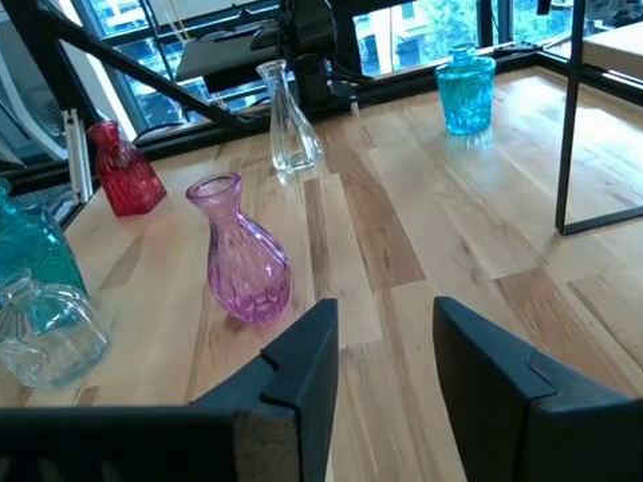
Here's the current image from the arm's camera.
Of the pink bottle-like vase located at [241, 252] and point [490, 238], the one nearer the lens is the pink bottle-like vase located at [241, 252].
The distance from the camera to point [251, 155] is 64.9 centimeters.
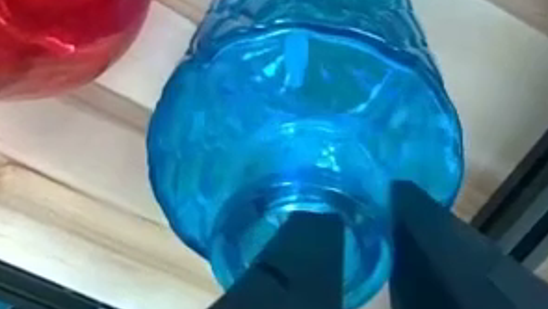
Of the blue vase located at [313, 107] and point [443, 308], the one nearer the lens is point [443, 308].
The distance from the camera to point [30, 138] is 22.5 centimeters.
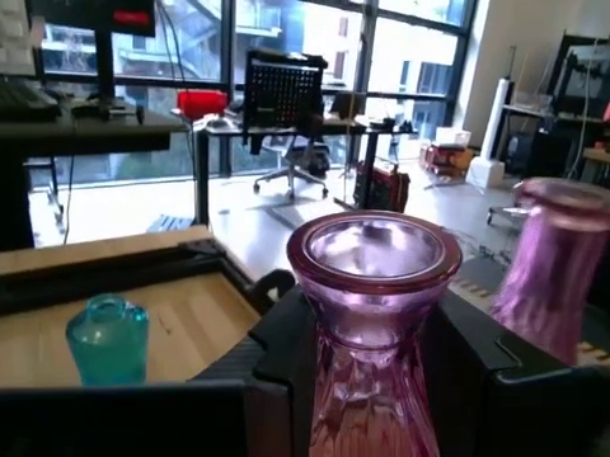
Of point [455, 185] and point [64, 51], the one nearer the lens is point [64, 51].
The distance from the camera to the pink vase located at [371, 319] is 8.0 centimeters.
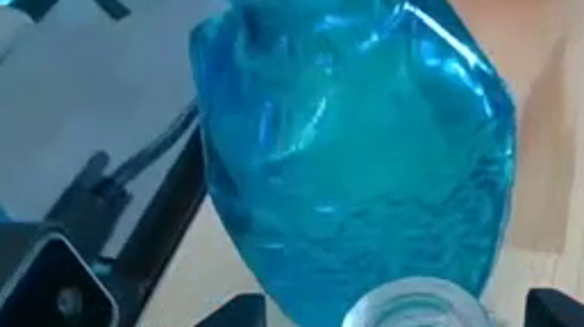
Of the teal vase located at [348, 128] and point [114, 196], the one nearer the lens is the teal vase located at [348, 128].
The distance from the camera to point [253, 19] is 14.8 centimeters.
